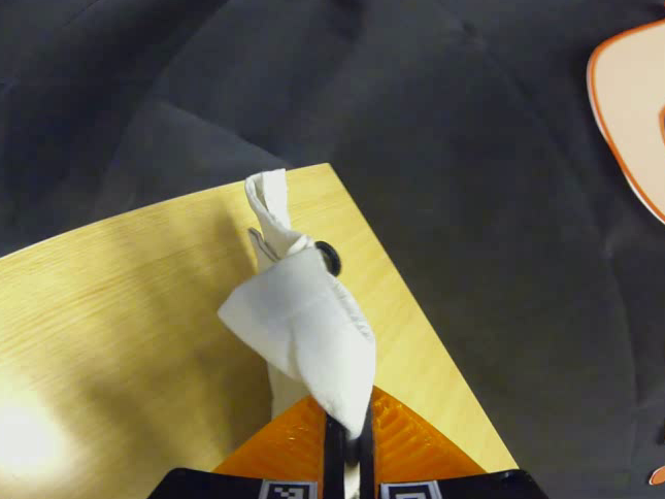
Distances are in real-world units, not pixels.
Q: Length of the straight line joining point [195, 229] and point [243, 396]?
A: around 7.4 inches
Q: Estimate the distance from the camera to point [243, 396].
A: around 10.2 inches
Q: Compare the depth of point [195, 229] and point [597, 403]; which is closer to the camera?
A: point [195, 229]
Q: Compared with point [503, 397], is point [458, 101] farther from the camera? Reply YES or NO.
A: NO
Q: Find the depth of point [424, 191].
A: around 17.0 inches
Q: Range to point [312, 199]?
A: around 19.0 inches
